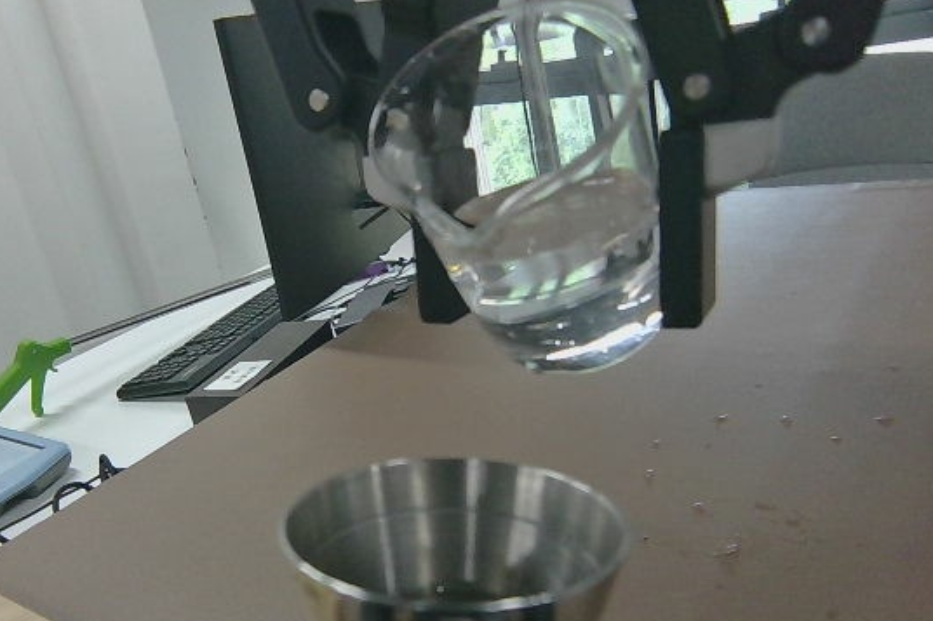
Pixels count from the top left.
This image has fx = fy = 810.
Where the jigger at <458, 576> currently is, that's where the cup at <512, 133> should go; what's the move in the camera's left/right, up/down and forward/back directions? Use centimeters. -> left: 0.3 cm, down: 9.3 cm and forward: 6.1 cm
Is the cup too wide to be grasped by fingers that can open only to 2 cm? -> yes
